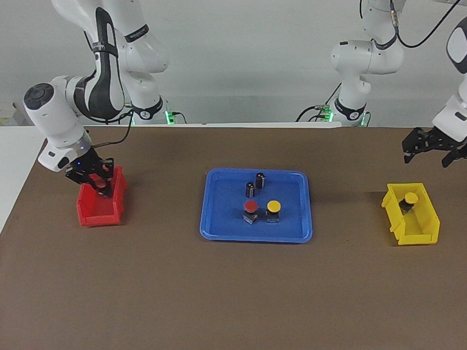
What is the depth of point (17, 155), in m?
1.138
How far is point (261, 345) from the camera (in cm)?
79.8
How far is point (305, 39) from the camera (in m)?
1.621
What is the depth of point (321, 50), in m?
1.679
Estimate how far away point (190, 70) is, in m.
1.740
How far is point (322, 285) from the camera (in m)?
0.895
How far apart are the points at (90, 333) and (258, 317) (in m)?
0.422
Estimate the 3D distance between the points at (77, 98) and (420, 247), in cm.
101.4
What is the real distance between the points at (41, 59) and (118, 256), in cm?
131.1
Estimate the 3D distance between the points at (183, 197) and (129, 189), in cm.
18.2
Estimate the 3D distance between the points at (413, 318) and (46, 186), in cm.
117.0
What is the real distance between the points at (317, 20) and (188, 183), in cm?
105.8
